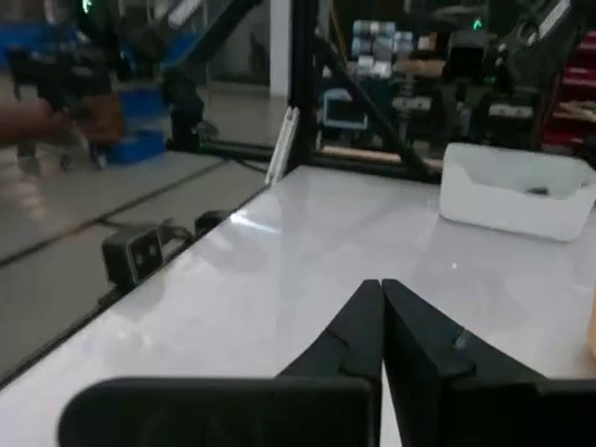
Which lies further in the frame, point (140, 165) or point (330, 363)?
point (140, 165)

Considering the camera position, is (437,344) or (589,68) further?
(589,68)

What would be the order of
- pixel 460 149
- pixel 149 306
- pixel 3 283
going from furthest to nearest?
pixel 3 283 > pixel 460 149 > pixel 149 306

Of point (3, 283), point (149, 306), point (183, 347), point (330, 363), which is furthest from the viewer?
point (3, 283)

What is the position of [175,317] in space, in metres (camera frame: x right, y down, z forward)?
(-0.098, 0.076, 0.337)

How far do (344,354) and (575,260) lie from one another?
498 mm

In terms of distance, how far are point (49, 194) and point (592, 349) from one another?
3.281m

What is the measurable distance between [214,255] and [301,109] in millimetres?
380

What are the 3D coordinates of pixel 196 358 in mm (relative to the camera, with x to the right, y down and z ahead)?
(-71, 96, 295)

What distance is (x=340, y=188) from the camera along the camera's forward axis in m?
0.646

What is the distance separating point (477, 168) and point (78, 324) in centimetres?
54.3

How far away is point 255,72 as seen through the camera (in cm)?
509.7

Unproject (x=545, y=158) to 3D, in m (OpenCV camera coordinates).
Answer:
(0.367, -0.097, 0.558)

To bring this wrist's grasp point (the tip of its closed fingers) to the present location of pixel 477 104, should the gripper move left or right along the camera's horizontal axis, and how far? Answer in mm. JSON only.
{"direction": "right", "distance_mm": 193}

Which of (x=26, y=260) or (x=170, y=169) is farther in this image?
(x=170, y=169)

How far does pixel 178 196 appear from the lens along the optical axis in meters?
2.933

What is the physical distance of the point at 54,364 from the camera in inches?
11.36

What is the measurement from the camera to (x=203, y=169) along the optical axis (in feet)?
11.668

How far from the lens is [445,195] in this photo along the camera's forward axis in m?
0.529

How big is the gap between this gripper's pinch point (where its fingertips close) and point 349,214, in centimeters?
44.5

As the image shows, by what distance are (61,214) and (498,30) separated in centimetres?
272.0

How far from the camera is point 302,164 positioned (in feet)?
2.478

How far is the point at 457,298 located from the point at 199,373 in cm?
23.7

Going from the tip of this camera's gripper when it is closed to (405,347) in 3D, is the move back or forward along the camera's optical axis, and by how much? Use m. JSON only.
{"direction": "back", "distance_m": 0.031}

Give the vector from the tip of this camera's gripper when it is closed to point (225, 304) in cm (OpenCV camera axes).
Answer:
(-8.3, 5.1, 24.7)

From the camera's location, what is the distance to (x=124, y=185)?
313.0cm

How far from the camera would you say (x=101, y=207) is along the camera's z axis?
2732 mm
